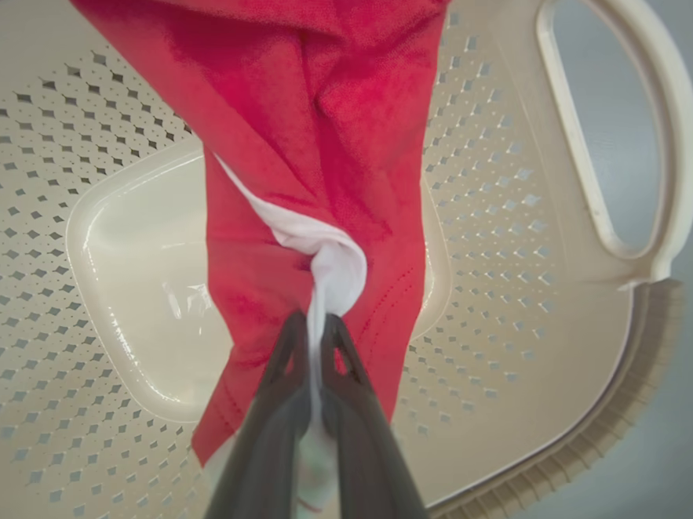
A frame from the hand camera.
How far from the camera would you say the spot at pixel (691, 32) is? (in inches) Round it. 12 inches
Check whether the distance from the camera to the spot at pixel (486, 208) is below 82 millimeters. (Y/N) N
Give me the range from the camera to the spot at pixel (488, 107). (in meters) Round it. 0.16 meters
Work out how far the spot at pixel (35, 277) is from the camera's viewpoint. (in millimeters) 201 millimeters
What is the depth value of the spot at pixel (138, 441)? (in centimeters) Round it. 21 centimeters
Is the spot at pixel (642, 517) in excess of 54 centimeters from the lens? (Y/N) N
